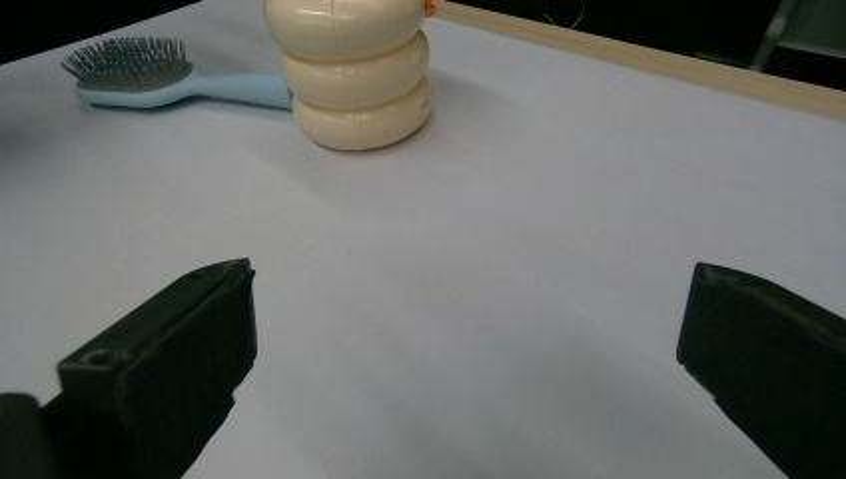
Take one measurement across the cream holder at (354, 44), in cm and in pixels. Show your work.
Real span ≈ 8.8 cm
Edge pixels: (286, 74), (423, 74)
Span in the image = 423 - 286 = 137 px
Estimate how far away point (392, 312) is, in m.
0.214
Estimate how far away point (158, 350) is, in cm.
6.0
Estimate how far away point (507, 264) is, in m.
0.229
